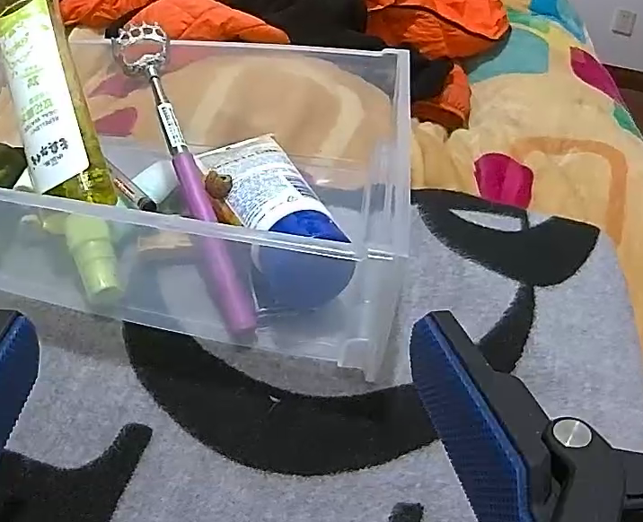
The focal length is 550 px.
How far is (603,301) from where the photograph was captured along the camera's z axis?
270 mm

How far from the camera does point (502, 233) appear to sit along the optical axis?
0.293 m

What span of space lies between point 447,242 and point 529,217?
60 mm

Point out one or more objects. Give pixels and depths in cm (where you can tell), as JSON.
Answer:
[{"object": "purple handle", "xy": [183, 163], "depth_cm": 27.0}, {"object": "blue cap", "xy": [305, 265], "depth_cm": 19.8}, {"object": "tall yellow-green bottle", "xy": [42, 93], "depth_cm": 26.1}, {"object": "clear plastic bin", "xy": [394, 137]}]

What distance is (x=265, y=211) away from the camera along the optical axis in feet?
0.798

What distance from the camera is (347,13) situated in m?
0.609

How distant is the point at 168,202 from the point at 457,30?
56.2cm

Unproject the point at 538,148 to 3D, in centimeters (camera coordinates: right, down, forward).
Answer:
(26.2, -12.3, 61.8)

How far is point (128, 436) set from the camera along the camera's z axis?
0.212m

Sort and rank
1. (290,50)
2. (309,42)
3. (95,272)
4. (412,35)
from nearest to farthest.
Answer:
(95,272) < (290,50) < (309,42) < (412,35)

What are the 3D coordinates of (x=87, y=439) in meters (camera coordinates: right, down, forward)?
(-0.093, 0.078, 0.208)

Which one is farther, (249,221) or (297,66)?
(297,66)

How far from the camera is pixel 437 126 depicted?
670 millimetres

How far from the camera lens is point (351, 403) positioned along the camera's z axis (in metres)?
0.232

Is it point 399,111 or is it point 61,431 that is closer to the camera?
point 61,431

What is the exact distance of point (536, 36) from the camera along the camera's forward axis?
2.594 feet

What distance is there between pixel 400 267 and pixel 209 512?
11.5cm

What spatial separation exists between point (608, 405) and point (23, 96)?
339mm
